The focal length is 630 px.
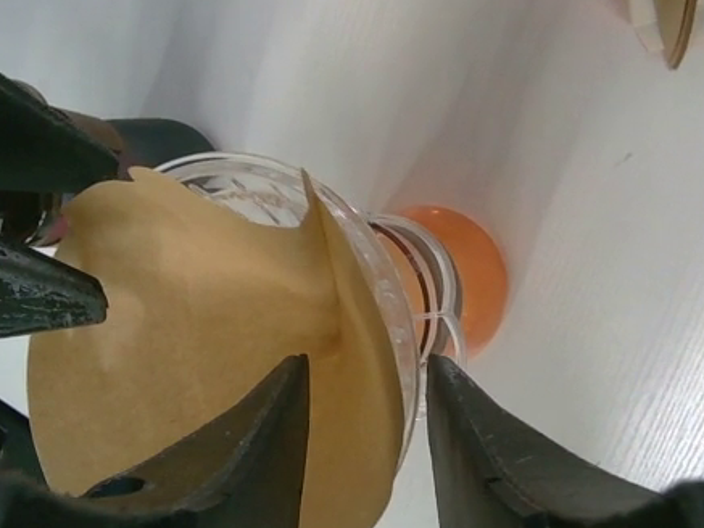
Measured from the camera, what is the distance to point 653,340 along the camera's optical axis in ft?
1.000

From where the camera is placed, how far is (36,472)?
1.516 ft

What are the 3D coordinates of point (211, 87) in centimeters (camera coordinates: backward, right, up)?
(-39.8, -8.7, 10.9)

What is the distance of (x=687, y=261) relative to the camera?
0.978ft

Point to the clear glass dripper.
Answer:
(409, 329)

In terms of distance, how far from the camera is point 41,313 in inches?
5.69

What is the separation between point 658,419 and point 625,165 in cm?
12.8

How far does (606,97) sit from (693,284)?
0.101 metres

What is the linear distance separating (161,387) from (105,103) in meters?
0.328

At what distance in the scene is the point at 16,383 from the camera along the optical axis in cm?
47.3

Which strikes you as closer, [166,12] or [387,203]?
[387,203]

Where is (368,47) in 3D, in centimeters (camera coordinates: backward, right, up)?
(-35.8, 0.9, 12.1)

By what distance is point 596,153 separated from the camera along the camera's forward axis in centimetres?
31.3

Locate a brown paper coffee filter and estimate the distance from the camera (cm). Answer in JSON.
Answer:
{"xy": [203, 340], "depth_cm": 15.2}

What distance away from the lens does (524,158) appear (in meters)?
0.327

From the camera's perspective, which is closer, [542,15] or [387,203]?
[542,15]

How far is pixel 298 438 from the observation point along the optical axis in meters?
0.130

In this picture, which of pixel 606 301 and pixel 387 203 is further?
pixel 387 203

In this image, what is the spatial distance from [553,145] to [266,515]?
274 mm
